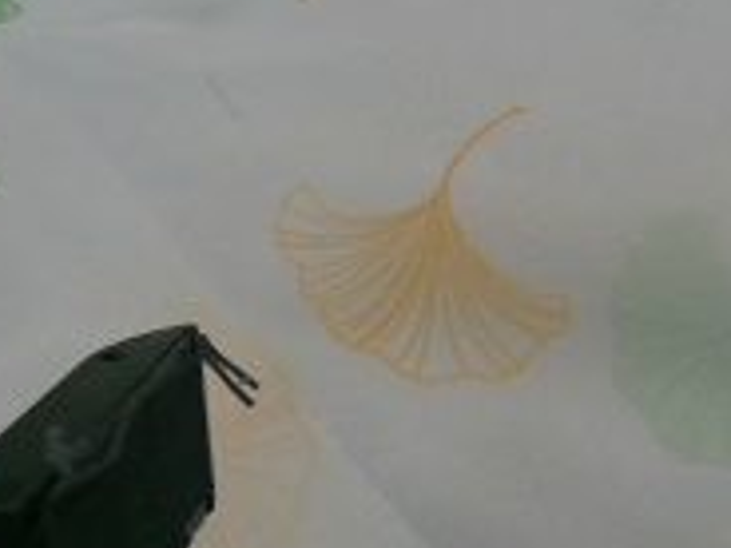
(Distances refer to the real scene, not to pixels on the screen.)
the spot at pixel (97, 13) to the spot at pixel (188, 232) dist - 8 cm
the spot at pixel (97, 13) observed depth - 23 cm
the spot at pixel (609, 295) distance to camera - 16 cm
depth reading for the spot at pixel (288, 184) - 18 cm
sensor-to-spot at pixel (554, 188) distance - 17 cm
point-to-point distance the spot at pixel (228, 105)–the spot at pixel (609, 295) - 10 cm
